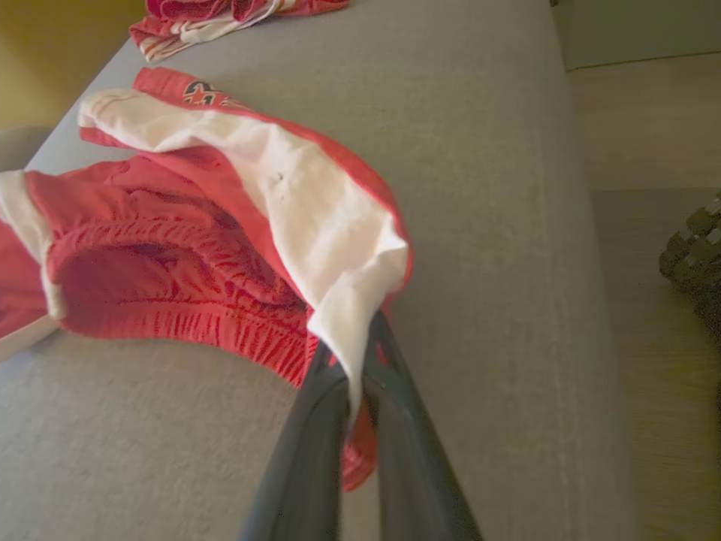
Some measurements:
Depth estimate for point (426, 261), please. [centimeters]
16.1

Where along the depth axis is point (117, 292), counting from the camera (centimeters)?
16.8

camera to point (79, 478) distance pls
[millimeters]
151

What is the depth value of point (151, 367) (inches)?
6.6

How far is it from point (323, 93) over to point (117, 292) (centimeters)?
17.1

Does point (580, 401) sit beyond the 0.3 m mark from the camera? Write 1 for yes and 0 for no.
0

